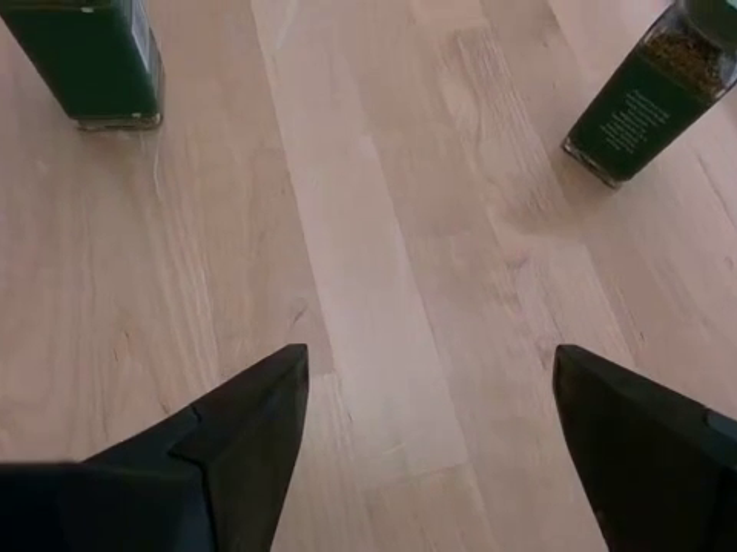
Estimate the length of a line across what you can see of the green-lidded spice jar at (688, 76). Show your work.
True size ≈ 4.1 cm
Opposite edges: (648, 32), (713, 103)
Size in pixels = √((713 - 648)² + (103 - 32)²) = 96 px
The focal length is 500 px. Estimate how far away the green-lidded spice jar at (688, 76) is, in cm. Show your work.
Depth = focal length · true size / size in pixels = 500 · 4.1 / 96 = 21.4 cm
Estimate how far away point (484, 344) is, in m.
0.230
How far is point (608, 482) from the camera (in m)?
0.084
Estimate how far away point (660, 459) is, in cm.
7.1
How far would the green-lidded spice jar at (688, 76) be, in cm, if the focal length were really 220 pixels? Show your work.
Depth = focal length · true size / size in pixels = 220 · 4.1 / 96 = 9.4 cm
